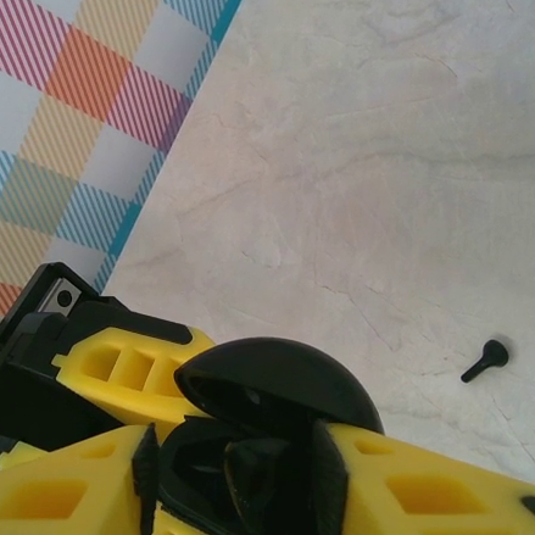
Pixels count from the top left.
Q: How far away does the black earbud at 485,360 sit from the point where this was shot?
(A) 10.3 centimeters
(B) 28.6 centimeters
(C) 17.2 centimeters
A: (B)
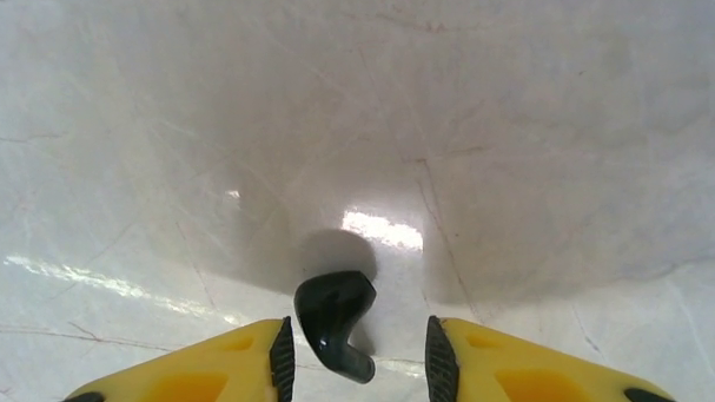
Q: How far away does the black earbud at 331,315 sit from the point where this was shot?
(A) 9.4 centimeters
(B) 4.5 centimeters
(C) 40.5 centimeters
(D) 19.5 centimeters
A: (A)
